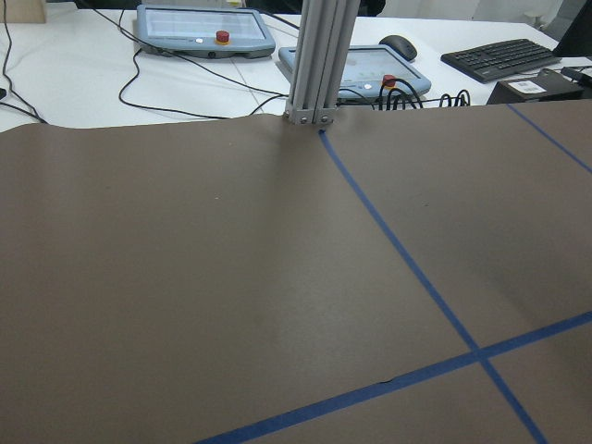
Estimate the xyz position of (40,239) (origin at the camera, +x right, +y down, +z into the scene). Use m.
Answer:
(-0.237, 0.014, 0.397)

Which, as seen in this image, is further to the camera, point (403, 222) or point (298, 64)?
point (298, 64)

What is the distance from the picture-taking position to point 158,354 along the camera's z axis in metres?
0.337

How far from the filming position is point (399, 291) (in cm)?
42.0

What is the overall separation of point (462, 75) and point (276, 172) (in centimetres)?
81.0

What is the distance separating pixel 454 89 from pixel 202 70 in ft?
1.962

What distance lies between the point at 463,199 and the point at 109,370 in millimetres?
442

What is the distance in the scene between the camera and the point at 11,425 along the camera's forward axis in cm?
28.5

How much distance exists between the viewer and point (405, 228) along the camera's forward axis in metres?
0.489

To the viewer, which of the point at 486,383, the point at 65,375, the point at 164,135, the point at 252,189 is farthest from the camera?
the point at 164,135

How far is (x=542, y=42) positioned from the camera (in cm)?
141.2

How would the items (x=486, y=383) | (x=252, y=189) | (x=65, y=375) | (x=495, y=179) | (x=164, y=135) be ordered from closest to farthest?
(x=65, y=375), (x=486, y=383), (x=252, y=189), (x=164, y=135), (x=495, y=179)

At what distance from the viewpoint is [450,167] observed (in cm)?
59.2

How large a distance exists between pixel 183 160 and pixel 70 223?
0.147 meters

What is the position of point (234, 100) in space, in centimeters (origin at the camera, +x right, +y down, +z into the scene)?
(-12.0, -24.1, 83.9)

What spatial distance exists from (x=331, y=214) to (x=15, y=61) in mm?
726

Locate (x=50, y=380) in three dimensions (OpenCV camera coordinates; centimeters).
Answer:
(-17.8, 11.4, 31.0)

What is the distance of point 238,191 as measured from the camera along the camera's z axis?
0.487 metres

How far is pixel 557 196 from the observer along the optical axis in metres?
0.584

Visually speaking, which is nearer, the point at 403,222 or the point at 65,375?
the point at 65,375

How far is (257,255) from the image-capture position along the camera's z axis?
1.392 feet

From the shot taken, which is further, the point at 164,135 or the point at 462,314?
the point at 164,135

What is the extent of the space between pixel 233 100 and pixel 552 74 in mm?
779
